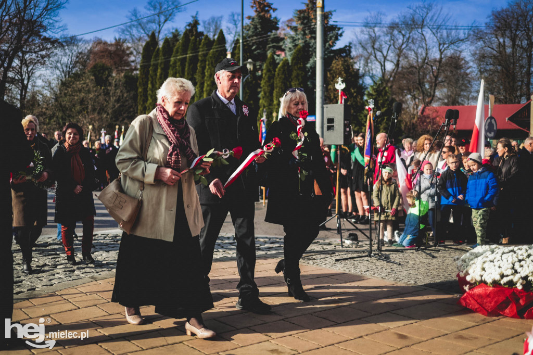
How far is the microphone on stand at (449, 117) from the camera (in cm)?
735.2
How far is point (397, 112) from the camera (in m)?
6.918
